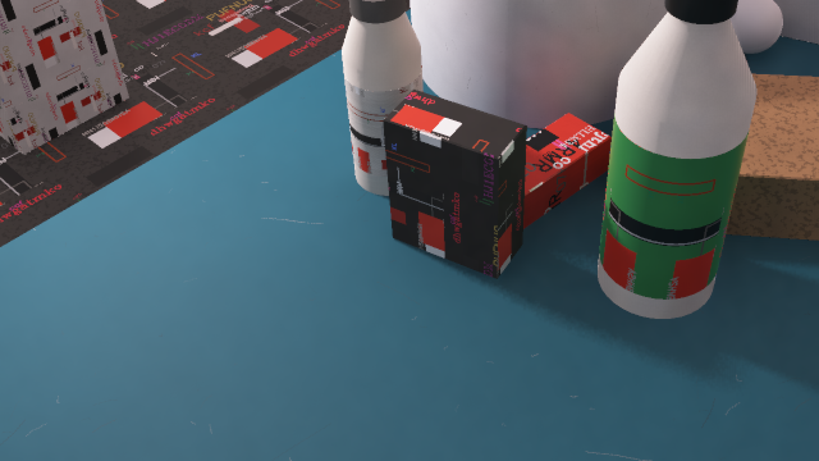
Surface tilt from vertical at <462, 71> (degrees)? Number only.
2
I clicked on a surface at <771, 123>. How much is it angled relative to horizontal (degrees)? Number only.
0
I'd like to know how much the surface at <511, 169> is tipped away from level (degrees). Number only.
90
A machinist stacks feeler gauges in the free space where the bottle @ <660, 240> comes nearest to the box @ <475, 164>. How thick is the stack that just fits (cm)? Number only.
4
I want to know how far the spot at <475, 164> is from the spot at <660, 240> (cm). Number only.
10
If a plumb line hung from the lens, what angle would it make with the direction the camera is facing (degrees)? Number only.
46
